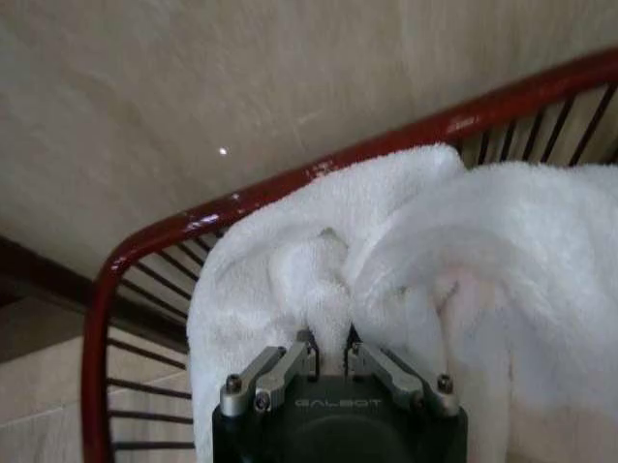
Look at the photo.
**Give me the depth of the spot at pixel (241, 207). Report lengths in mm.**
233 mm.

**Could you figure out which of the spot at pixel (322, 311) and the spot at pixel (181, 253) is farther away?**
The spot at pixel (181, 253).

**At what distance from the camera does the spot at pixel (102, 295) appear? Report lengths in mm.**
236 mm.

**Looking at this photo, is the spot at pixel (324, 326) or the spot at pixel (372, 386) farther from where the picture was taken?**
The spot at pixel (324, 326).

